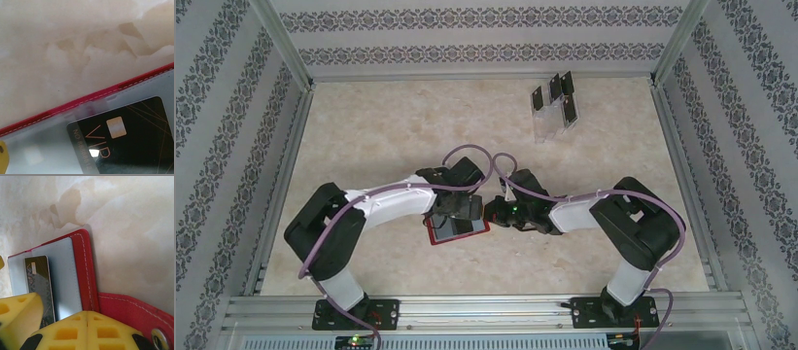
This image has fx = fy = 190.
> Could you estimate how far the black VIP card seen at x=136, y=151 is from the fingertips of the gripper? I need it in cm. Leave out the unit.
2.5
